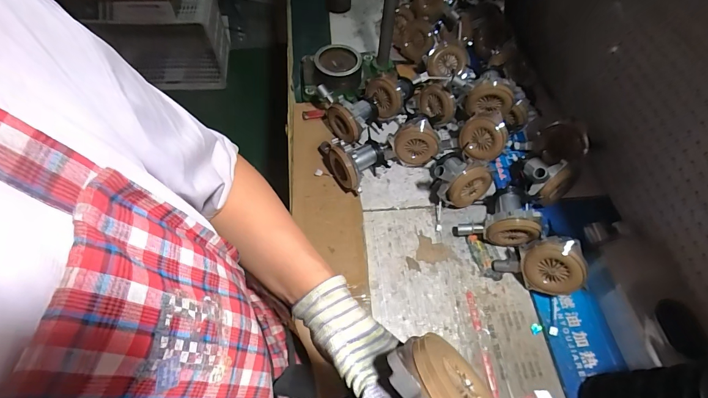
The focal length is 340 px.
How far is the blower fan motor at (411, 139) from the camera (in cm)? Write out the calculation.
Edges: (396, 158), (435, 130)
Real size ≈ 10.9 cm
Size in pixels = √((435 - 396)² + (158 - 130)²) = 48 px
Distance = focal length × real size / size in pixels = 340 × 10.9 / 48 = 77.2 cm
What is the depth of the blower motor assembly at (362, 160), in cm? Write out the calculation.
Edges: (322, 151), (393, 151)
Real size ≈ 15.6 cm
Size in pixels = 393 - 322 = 71 px
Distance = focal length × real size / size in pixels = 340 × 15.6 / 71 = 74.7 cm
